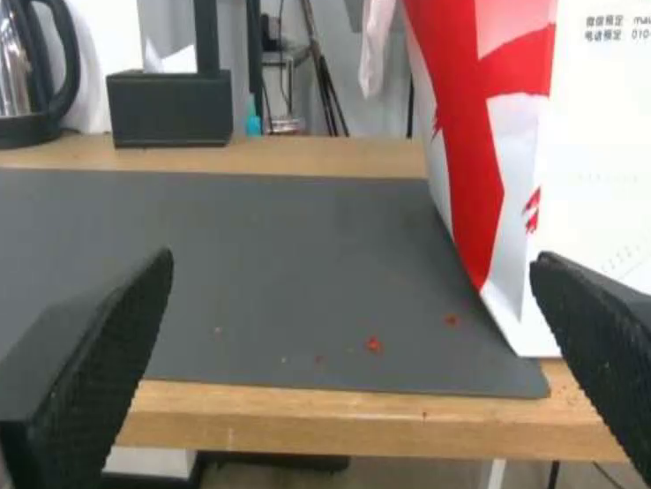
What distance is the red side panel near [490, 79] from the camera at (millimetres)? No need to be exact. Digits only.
258
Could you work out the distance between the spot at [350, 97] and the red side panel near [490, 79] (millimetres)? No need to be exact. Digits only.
2669
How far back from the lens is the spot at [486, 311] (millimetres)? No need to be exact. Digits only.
306
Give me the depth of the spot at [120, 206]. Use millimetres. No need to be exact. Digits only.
511
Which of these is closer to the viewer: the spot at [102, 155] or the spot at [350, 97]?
spot at [102, 155]
